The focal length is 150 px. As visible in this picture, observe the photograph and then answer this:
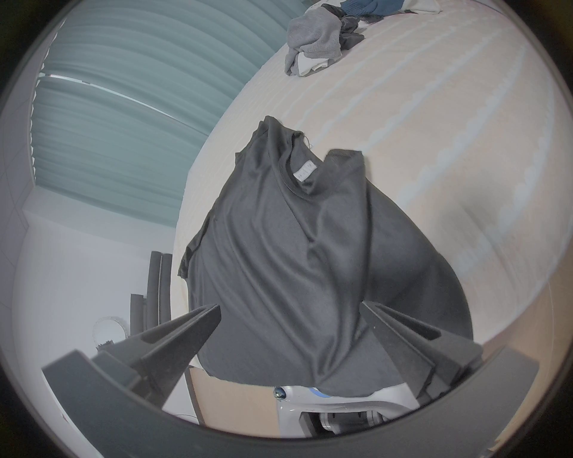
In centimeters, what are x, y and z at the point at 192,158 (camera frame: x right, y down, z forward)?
(-102.2, -77.5, 144.0)

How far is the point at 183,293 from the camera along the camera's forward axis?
490 millimetres

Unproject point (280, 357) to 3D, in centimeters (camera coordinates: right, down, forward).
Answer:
(-0.7, 16.0, 15.8)

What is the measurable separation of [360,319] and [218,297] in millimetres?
276

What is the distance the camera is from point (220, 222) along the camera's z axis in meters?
0.362

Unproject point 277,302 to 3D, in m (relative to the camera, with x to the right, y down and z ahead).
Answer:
(-0.011, 0.091, 0.182)

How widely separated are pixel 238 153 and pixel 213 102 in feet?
4.175

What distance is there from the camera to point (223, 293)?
0.273m

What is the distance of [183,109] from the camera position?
101.0 cm

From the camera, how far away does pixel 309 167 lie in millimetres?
205

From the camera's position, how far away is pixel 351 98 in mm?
181

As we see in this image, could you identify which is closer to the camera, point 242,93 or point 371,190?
point 371,190

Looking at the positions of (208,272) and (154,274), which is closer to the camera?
(208,272)

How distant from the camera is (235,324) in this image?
23.1cm

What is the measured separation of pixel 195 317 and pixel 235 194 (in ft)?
1.009

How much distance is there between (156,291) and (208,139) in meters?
1.935

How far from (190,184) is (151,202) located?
1.391 metres

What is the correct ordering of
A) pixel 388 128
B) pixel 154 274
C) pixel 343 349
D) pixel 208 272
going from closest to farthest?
pixel 343 349 → pixel 388 128 → pixel 208 272 → pixel 154 274

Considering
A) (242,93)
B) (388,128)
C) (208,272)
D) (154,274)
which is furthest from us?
(154,274)

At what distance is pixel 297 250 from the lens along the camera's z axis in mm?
186

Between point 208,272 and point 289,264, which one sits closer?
point 289,264

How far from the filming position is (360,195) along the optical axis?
0.446 ft

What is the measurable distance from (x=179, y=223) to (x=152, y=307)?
149.9 centimetres
